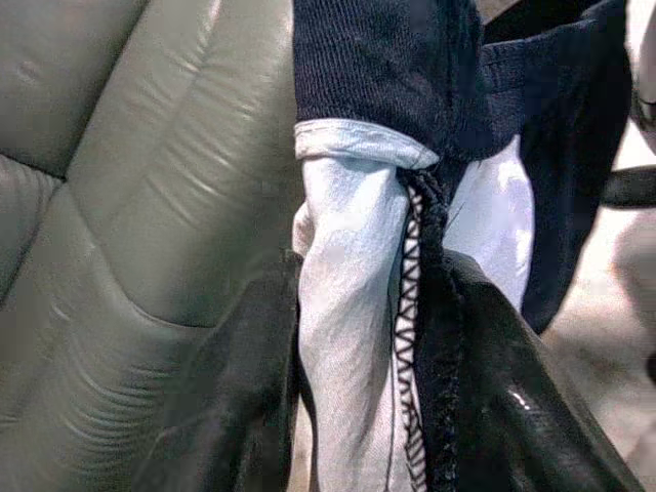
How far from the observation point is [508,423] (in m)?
0.06

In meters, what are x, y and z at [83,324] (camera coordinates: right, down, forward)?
(-0.417, 0.133, 0.696)

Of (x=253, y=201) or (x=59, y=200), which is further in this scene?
(x=59, y=200)

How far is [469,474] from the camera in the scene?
0.06 m

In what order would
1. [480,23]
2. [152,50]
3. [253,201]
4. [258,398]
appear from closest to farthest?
[258,398] → [480,23] → [253,201] → [152,50]

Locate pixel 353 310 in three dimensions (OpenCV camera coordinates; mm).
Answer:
(4, 11, 69)

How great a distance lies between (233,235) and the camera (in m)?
0.64

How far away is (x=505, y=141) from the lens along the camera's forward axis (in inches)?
5.04

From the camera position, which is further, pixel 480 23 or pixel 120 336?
pixel 120 336

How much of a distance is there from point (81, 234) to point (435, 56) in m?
0.87

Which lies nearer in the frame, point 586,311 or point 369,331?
point 369,331

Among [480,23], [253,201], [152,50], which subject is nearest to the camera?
[480,23]

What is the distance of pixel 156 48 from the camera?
76.7 cm

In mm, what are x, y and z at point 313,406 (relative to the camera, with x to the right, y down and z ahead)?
(-3, 27, 69)

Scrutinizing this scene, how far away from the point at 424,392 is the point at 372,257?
2.5 cm

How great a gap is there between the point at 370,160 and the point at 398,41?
0.02 meters

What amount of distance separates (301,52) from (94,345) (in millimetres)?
731

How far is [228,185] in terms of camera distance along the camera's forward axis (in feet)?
2.00

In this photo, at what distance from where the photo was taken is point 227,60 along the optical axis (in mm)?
626

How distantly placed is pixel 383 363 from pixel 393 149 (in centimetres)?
3.7

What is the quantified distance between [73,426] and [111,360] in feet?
0.46

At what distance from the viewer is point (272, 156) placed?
0.61 m

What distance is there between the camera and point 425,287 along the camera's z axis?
2.95 inches
